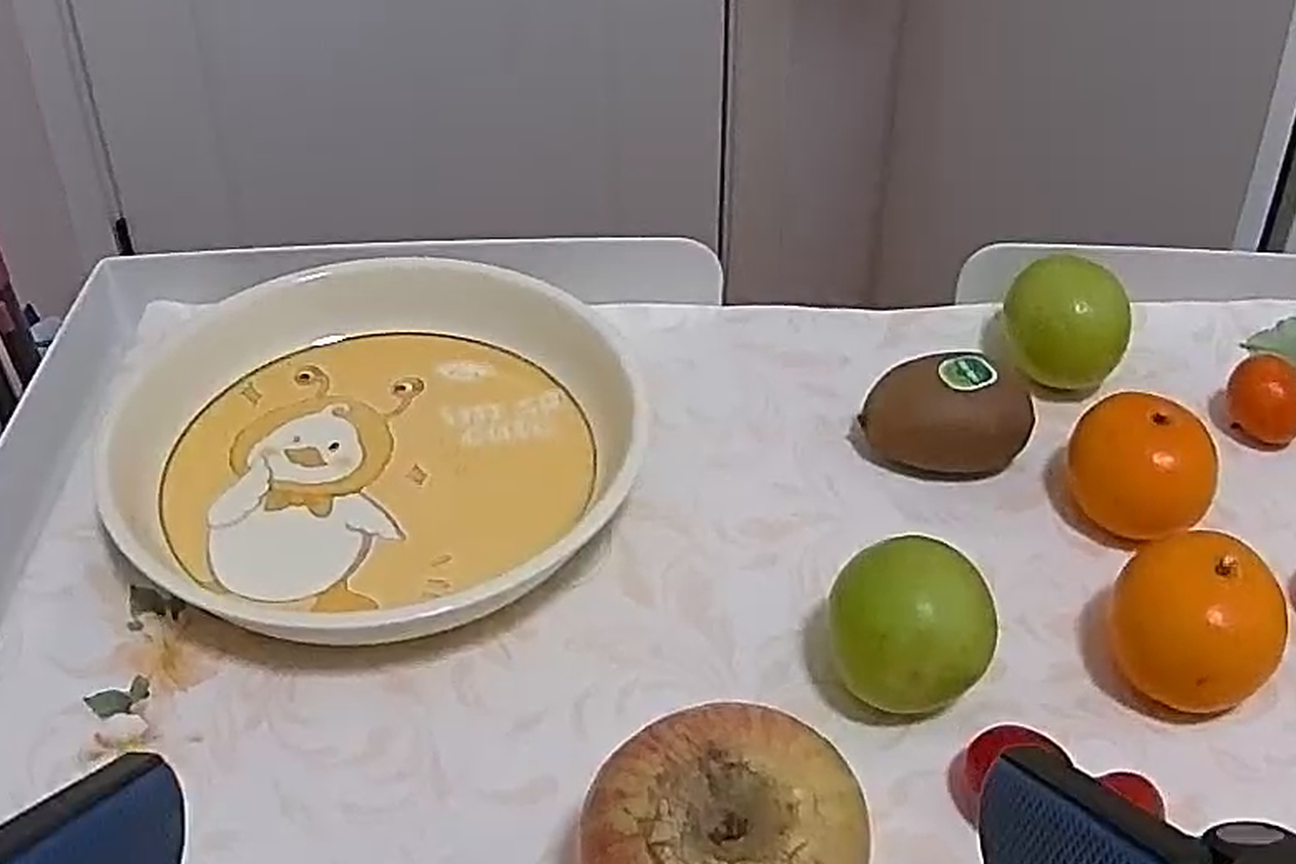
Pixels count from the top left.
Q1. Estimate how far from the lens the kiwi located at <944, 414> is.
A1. 44.0 centimetres

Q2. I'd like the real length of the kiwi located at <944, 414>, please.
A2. 6.6 centimetres

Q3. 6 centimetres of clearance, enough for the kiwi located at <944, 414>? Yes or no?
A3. Yes

